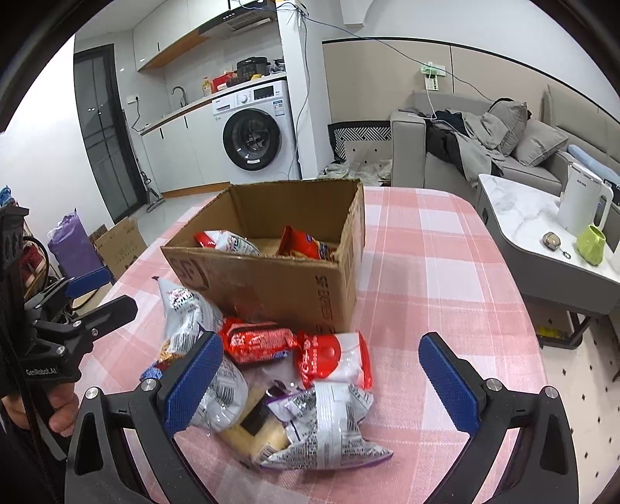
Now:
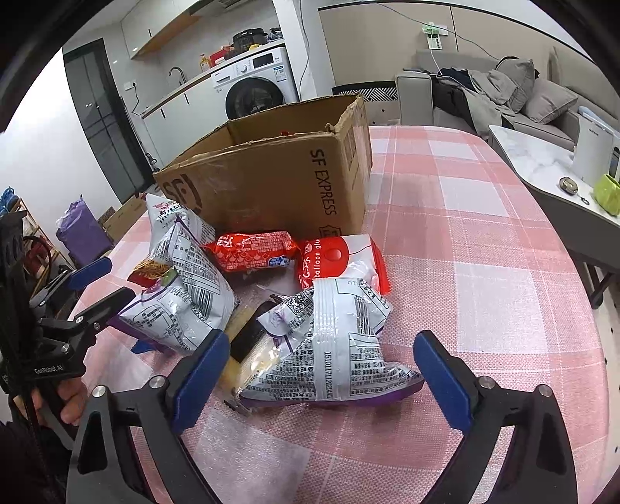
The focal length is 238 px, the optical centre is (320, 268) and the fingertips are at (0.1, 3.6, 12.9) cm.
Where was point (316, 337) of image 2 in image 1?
[319, 433]
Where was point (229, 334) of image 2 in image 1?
[243, 414]
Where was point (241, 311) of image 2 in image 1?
[251, 393]
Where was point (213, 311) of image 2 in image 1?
[234, 402]
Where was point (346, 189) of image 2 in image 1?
[342, 302]
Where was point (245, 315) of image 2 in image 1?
[254, 396]
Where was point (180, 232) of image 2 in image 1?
[196, 326]
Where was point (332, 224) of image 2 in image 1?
[327, 323]
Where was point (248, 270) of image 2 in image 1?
[257, 361]
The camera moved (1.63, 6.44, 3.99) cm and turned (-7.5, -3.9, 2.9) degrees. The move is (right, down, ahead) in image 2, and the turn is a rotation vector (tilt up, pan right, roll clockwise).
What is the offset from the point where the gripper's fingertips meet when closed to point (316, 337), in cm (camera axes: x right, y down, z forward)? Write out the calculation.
In image 1: (319, 433)
Lens distortion: too large to triangulate
Depth: about 11.1 cm
Right of the camera = (x - centre x) * depth / focal length = (316 - 320) * 11.1 / 238 = -0.2 cm
Down from the camera = (y - centre y) * depth / focal length = (337 - 268) * 11.1 / 238 = 3.2 cm
From the fingertips = (right, down, depth) - fingertips = (-0.2, 3.2, 11.1) - (0.1, 3.6, 12.9) = (-0.3, -0.4, -1.8) cm
Would closing now pinch that exact spot? yes
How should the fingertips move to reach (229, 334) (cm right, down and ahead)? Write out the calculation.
In image 1: (243, 414)
Lens distortion: too large to triangulate
Depth: about 17.0 cm
Right of the camera: about -7.1 cm
Down from the camera: about 5.1 cm
From the fingertips = (right, down, depth) - fingertips = (-7.1, 5.1, 17.0) - (0.1, 3.6, 12.9) = (-7.2, 1.5, 4.1) cm
Would closing now pinch that exact spot? no
